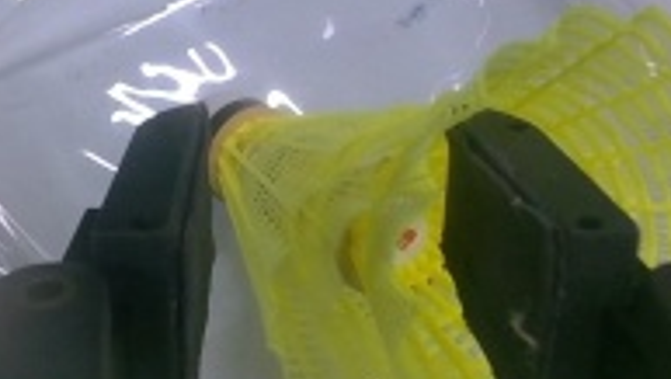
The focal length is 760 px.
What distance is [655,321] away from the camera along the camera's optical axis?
0.071m

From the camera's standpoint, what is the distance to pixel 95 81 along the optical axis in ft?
0.696

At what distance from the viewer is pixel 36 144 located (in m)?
0.203

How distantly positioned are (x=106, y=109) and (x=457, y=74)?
0.103 m

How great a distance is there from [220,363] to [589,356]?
12.4cm

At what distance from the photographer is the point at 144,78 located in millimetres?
214

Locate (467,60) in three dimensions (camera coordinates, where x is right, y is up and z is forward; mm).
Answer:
(39, 39, 227)

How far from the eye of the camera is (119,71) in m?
0.214

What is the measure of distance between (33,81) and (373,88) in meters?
0.099

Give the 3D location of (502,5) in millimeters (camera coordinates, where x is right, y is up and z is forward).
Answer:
(51, 57, 236)

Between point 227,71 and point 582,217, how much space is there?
6.14 inches

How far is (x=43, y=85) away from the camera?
0.687 ft

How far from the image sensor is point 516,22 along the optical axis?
23.3 cm

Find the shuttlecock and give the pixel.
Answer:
(641, 154)

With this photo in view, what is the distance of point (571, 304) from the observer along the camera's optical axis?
0.077 metres
